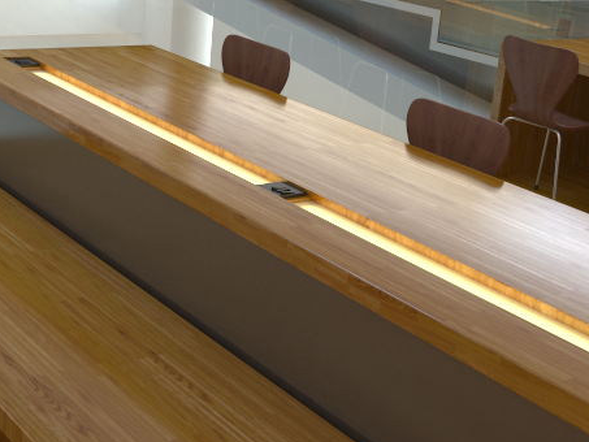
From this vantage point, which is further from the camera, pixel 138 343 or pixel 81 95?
pixel 81 95

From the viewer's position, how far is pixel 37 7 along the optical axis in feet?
12.8

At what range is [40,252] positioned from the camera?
2.94 meters

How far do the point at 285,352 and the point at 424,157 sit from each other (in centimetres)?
83

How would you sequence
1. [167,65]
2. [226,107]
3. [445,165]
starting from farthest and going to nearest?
[167,65]
[226,107]
[445,165]

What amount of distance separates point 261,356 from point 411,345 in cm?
48

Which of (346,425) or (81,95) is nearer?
(346,425)

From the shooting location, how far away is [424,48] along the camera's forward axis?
483cm

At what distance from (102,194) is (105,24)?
130 centimetres

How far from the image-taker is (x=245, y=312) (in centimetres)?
245

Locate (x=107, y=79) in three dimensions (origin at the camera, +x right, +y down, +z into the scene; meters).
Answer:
(-0.57, -0.43, 3.50)

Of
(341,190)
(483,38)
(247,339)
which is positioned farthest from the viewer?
(483,38)

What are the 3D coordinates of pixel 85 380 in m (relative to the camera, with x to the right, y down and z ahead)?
(-0.42, 0.32, 2.30)

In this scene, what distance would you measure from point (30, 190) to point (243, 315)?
3.56 ft

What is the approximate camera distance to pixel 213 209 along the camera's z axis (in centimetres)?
248

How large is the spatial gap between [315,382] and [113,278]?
2.46ft

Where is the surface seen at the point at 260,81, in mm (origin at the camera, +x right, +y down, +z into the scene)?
(-113, -466, 3833)

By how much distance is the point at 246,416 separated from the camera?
2219mm

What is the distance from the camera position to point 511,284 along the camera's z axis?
214cm

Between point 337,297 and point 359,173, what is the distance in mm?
638

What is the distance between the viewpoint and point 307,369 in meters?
2.29

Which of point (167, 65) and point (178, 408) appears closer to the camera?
point (178, 408)

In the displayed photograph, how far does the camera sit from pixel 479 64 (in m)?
5.02
